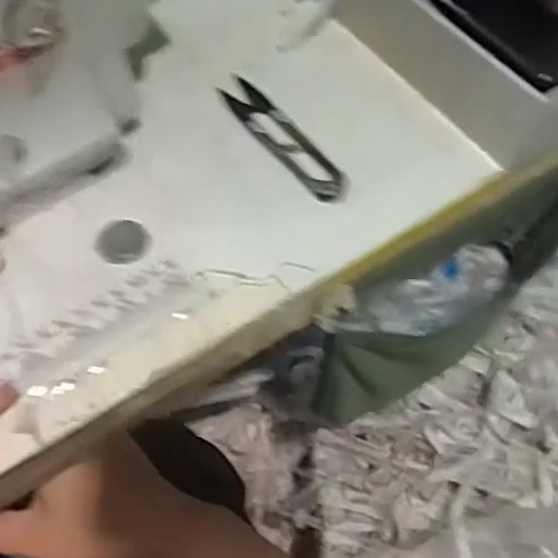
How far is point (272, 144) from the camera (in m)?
0.391
